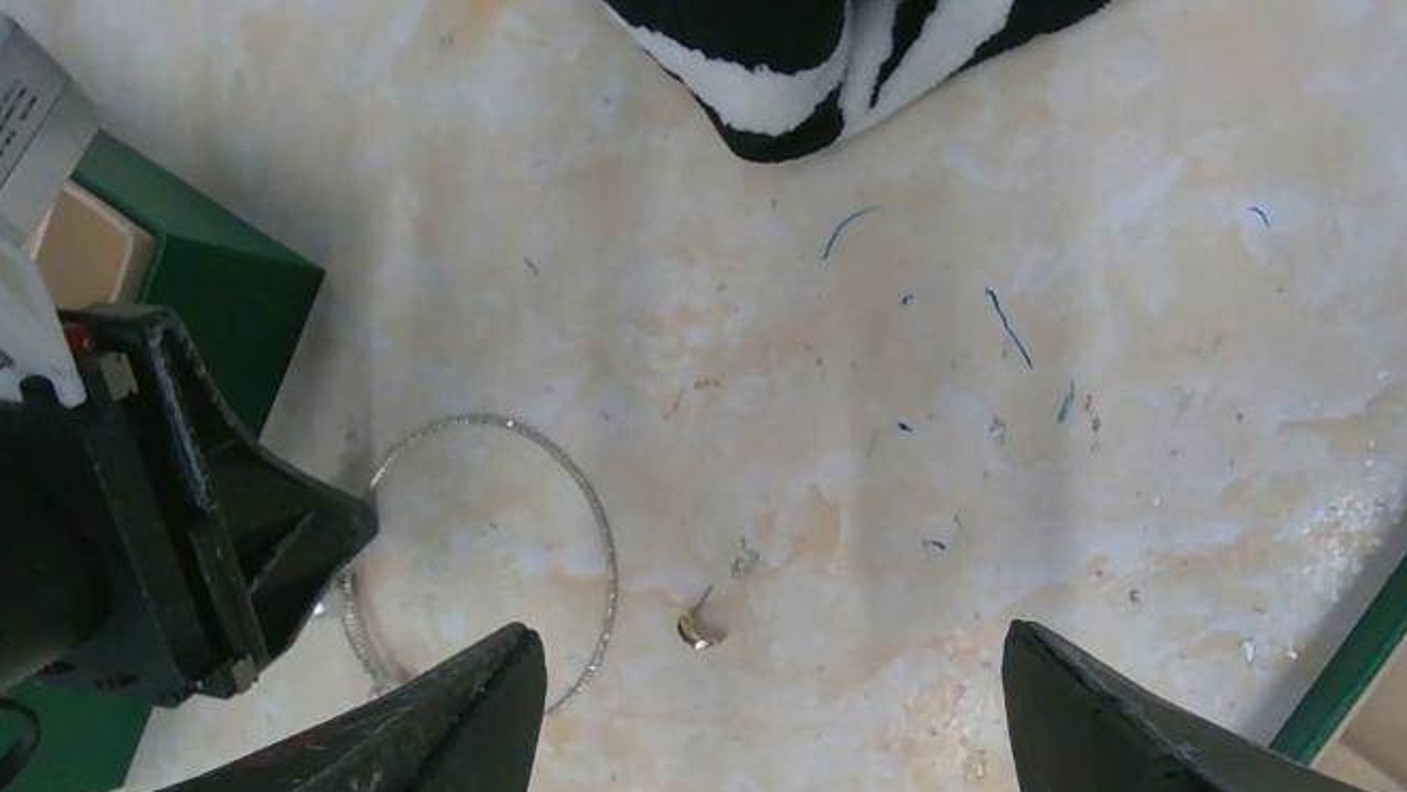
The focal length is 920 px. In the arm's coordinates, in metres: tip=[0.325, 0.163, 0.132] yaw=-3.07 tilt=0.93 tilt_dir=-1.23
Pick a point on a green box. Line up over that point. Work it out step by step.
Green box: at (241, 286)
Going straight down, the gripper lands at: (919, 594)
Offset right in the image ≈ -0.217 m
Offset up in the image ≈ 0.097 m
Image right, in the arm's axes = (cos(yaw), sin(yaw)) = (cos(-3.07), sin(-3.07)) = (-0.997, -0.072)
Image up, in the arm's axes = (-sin(yaw), cos(yaw)) = (0.072, -0.997)
Move = offset right · image right + offset up · image up = -0.217 · (-0.997, -0.072) + 0.097 · (0.072, -0.997) = (0.223, -0.081) m
Goal = tip + move = (0.325, 0.163) + (0.223, -0.081) = (0.548, 0.082) m
Length of the move = √(0.223² + (-0.081)²) = 0.237 m
Lined up already (within 0.02 m)? 0.237 ≥ 0.02, so no
